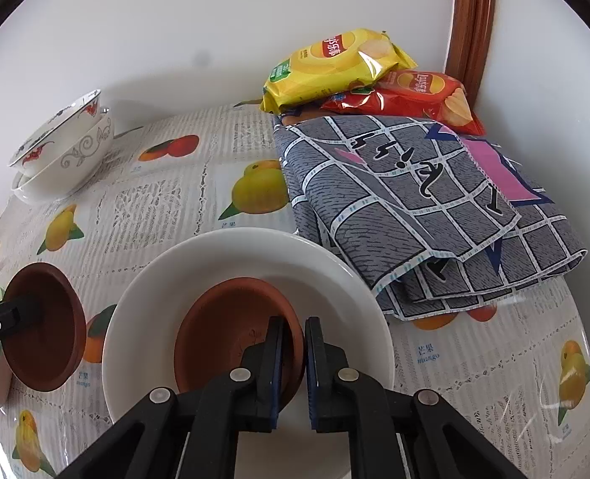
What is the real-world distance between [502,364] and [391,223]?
136mm

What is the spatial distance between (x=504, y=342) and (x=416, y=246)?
12.3 cm

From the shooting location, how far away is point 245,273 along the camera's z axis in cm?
12.7

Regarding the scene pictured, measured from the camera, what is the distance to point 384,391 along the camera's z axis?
0.219ft

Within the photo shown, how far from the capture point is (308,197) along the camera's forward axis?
0.524 ft

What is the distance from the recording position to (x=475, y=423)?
0.101 m

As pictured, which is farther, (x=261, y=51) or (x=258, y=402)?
(x=261, y=51)

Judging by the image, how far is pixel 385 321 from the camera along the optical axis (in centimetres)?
9.4

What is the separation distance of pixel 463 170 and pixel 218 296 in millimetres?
224

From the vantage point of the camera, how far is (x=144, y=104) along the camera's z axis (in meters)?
0.343

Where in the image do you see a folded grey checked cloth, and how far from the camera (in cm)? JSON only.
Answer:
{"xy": [415, 208], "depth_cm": 16.6}

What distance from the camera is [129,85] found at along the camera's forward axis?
1.012ft

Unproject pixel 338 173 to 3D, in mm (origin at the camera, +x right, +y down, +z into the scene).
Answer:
(26, -40, 150)

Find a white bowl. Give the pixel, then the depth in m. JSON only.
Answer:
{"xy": [154, 316], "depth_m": 0.108}

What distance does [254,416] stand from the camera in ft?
0.202

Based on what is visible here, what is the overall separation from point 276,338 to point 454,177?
200 millimetres

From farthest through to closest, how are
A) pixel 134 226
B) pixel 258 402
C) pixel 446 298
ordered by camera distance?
1. pixel 134 226
2. pixel 446 298
3. pixel 258 402

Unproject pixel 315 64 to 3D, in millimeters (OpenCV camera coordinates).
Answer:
(24, -207, 256)

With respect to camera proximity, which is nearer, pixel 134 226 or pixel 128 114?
pixel 134 226
